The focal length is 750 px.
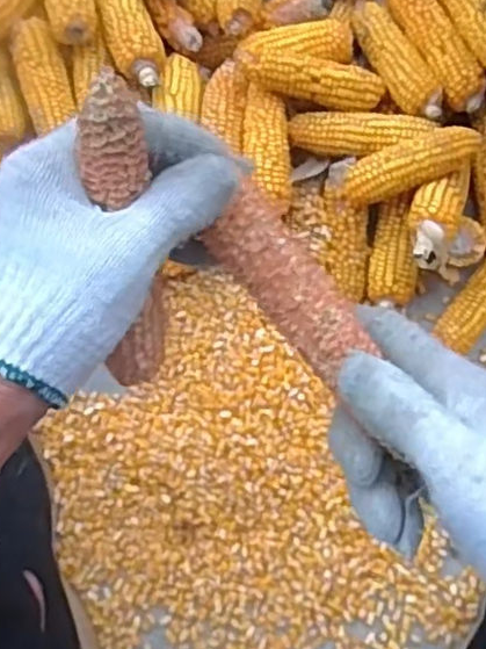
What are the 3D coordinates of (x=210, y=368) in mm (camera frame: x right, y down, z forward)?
(-32, 41, 775)

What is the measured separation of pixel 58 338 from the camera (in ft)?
0.99

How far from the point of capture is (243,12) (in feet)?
2.46

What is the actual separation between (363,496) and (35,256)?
176 mm

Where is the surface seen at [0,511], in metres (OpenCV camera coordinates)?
(-0.216, 0.163, 0.703)

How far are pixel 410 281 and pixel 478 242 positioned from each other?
0.08 meters

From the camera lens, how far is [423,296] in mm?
787

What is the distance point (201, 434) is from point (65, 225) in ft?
1.57

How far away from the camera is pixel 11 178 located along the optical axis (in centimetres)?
30.7

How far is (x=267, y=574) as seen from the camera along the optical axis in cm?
75.4

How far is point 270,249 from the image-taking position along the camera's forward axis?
33.4 cm

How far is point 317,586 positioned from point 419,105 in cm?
48.0

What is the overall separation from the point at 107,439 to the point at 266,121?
1.158 ft

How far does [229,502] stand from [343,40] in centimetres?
47.2

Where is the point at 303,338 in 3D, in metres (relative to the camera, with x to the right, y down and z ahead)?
(0.027, 0.005, 0.339)

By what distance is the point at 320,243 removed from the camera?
2.503 ft

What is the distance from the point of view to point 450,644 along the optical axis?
74.4 centimetres

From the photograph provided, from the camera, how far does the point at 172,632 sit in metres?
0.76
